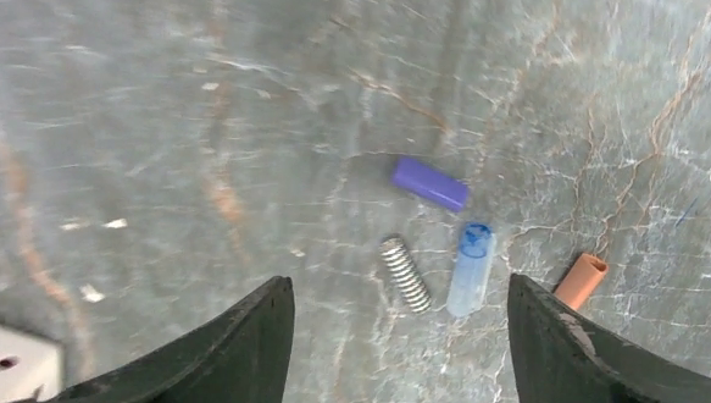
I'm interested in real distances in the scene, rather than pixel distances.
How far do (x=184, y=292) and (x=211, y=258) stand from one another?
0.088ft

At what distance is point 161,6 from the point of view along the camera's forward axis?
0.679 ft

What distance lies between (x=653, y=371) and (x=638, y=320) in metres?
0.169

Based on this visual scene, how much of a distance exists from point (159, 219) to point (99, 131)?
0.045 meters

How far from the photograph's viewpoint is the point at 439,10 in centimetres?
18.7

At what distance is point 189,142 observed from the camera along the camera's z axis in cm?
22.9

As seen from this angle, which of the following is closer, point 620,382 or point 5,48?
point 620,382

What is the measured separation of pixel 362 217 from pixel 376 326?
0.058 metres

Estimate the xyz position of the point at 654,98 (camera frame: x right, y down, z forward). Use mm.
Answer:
(109, -38, 184)

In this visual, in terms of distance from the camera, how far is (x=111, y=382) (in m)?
0.080

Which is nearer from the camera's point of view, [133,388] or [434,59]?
[133,388]

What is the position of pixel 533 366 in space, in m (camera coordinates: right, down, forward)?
(0.040, 0.037, 0.113)

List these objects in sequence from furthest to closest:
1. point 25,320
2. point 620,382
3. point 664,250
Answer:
point 25,320, point 664,250, point 620,382

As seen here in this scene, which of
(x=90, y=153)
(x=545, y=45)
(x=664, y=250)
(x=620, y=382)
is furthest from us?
(x=90, y=153)

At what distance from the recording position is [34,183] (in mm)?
253

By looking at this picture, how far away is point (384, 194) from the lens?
0.221m

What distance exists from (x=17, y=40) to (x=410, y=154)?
16.3 centimetres

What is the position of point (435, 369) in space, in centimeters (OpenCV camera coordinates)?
(4.0, 8.3, 25.5)

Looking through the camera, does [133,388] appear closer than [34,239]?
Yes

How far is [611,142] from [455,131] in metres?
0.060

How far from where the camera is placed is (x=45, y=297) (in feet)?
0.925

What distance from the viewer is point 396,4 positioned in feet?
0.621

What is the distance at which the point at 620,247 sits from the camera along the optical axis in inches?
8.27
